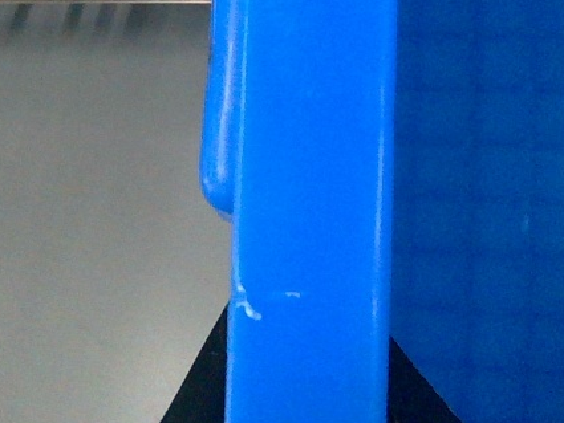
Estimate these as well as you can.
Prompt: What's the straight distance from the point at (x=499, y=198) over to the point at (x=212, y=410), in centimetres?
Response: The real-world distance between the point at (x=499, y=198) and the point at (x=212, y=410) is approximately 16.8 centimetres.

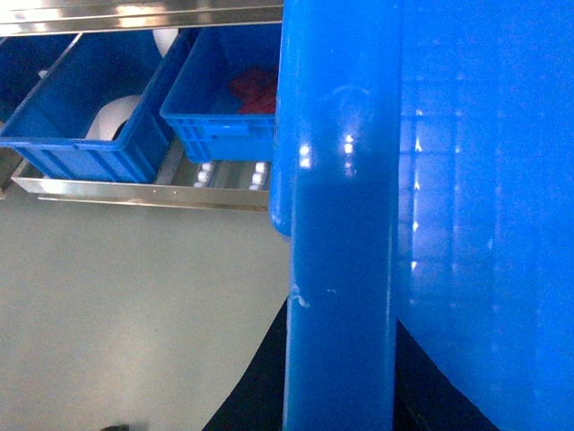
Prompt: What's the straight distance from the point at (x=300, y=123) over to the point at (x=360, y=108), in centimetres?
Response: The real-world distance between the point at (x=300, y=123) and the point at (x=360, y=108) is approximately 1.1 centimetres.

